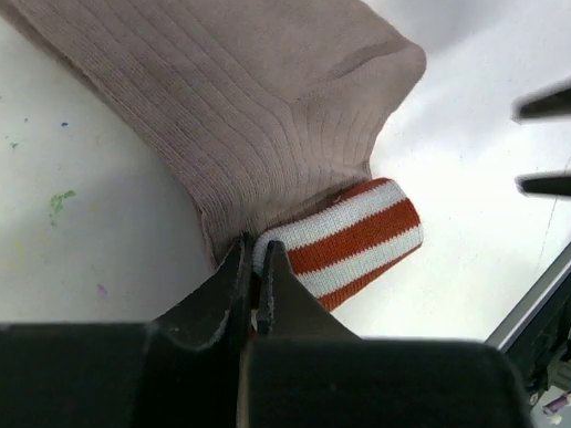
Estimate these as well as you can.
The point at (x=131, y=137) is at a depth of 12.4 cm.
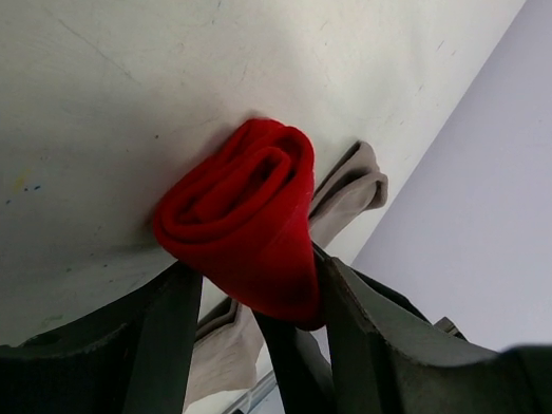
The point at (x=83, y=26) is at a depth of 7.4 cm.
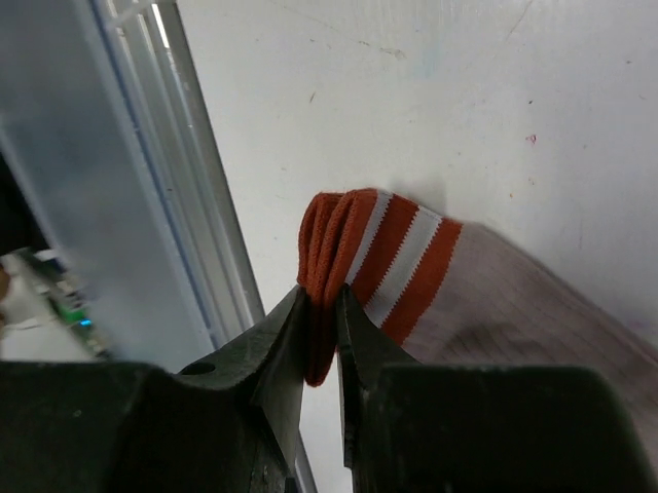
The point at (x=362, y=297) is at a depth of 14.2 cm.
